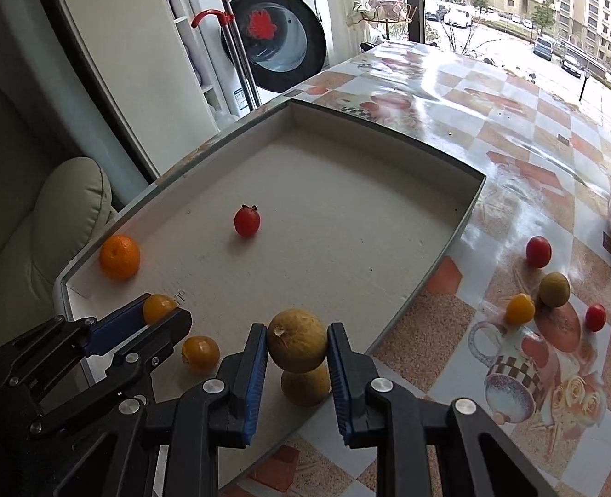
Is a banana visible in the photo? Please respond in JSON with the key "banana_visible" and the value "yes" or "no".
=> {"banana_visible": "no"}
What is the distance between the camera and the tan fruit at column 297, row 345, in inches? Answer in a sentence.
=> It's about 4.0 inches away.
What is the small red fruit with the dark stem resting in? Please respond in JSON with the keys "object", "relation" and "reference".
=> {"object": "small red fruit", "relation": "in", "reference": "tray"}
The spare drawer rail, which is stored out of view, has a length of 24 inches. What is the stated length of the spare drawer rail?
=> The stated length of the spare drawer rail is 24 inches.
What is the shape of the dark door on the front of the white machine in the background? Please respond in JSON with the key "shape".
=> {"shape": "round"}
